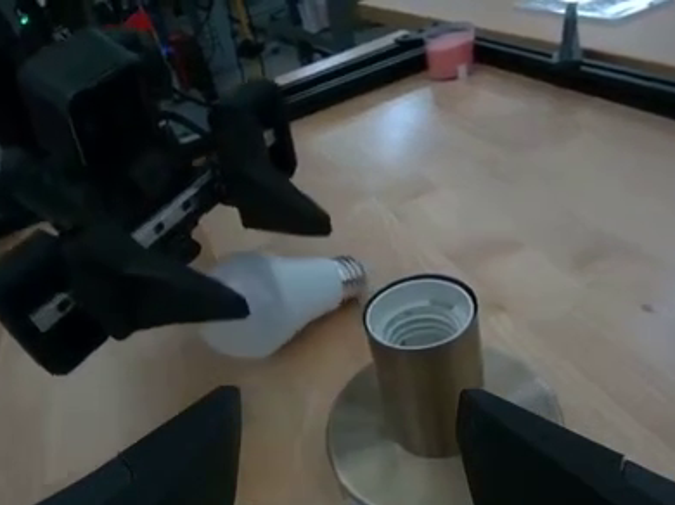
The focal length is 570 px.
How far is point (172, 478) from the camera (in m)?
0.07
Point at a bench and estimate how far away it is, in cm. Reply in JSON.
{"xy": [636, 227], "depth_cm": 32.6}
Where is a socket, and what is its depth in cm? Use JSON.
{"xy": [419, 407], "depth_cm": 21.7}
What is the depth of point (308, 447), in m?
0.27
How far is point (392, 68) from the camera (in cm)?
61.8
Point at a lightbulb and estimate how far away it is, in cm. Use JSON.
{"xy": [276, 300], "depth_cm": 29.1}
